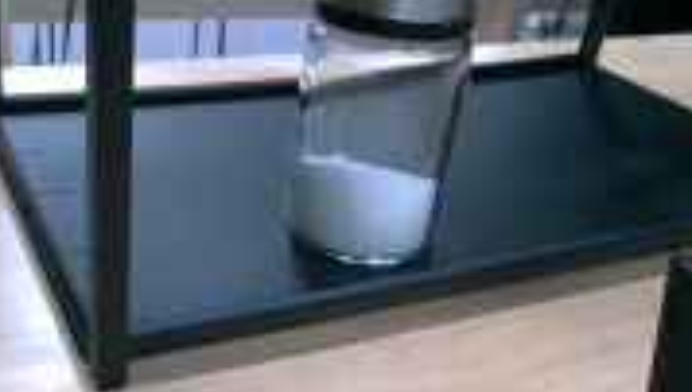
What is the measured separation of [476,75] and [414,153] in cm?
24.4

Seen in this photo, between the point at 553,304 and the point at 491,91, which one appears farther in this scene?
the point at 491,91

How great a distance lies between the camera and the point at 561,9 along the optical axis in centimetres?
206.2

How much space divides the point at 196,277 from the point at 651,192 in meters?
0.231

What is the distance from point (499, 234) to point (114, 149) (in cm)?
19.2

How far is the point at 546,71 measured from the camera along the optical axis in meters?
0.562

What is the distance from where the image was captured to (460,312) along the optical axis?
1.062 ft

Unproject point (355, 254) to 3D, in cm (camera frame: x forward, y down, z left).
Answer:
(31.8, 2.2, -0.3)

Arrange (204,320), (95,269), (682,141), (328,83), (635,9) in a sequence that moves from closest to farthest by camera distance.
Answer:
(95,269) → (204,320) → (328,83) → (682,141) → (635,9)

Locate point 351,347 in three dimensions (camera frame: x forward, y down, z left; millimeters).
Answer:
(292, 52, -1)

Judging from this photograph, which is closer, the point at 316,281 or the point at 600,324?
the point at 316,281

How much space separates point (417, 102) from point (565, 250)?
0.304 feet

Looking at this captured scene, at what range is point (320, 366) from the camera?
279 mm

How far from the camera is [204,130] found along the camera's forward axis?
0.408m

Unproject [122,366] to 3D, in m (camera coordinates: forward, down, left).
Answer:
(0.247, 0.052, 0.068)

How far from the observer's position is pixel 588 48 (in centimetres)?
57.8

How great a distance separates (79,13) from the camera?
4.910 ft

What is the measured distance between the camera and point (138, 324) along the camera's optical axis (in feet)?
0.840

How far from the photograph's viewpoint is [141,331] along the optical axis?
0.252m

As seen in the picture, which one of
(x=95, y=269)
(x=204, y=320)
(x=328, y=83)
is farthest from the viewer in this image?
(x=328, y=83)

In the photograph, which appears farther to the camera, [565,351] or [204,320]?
[565,351]

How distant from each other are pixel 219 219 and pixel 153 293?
61 mm

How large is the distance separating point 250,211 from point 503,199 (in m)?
0.116
